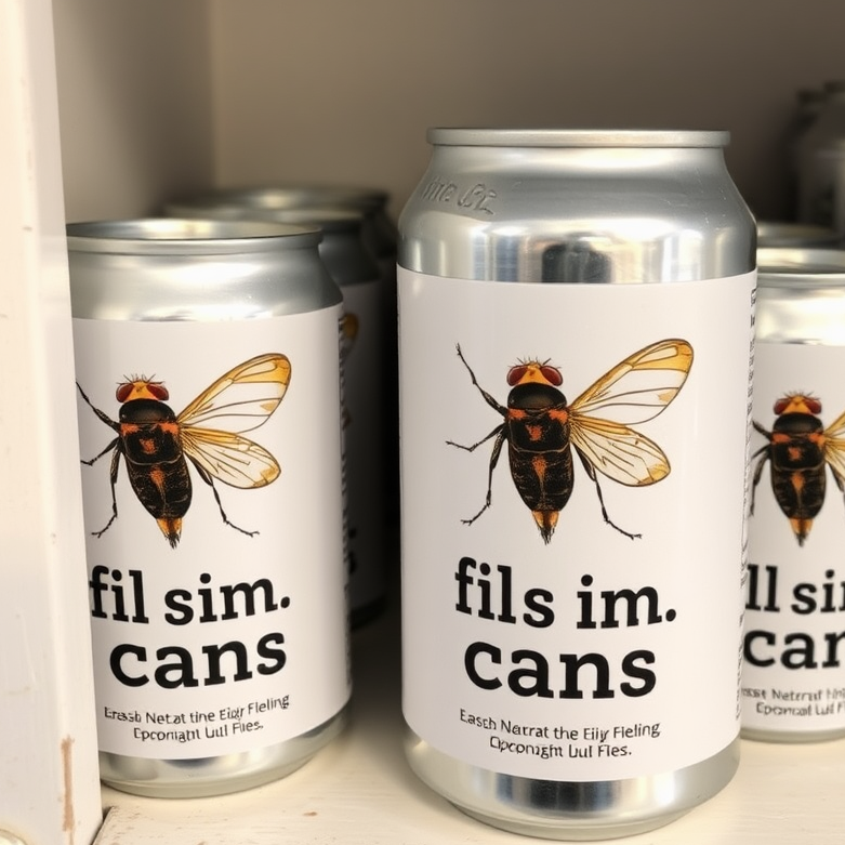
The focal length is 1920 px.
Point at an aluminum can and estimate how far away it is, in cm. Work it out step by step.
Position in the image: (637, 462)
Endpoints: (570, 839), (576, 135)
Apparent span = sqrt((576 - 570)^2 + (839 - 135)^2) = 704 px
True span: about 12.6 cm
Depth = focal length * true span / apparent span = 1920 * 12.6 / 704 = 34.4 cm
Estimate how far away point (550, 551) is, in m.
0.344
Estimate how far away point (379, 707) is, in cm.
41.0
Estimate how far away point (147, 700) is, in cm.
36.0
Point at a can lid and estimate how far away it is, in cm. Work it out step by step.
Position in the image: (571, 136)
Endpoints: (427, 136), (729, 139)
Apparent span = sqrt((729 - 427)^2 + (139 - 136)^2) = 302 px
True span: about 5.2 cm
Depth = focal length * true span / apparent span = 1920 * 5.2 / 302 = 33.1 cm
